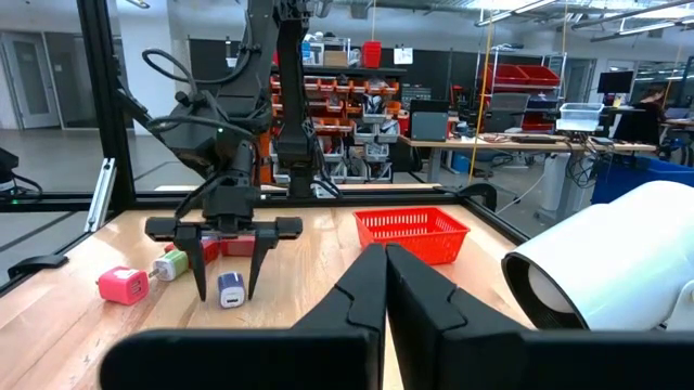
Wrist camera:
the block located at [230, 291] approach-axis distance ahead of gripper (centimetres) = 25
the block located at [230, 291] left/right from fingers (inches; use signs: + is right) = -6
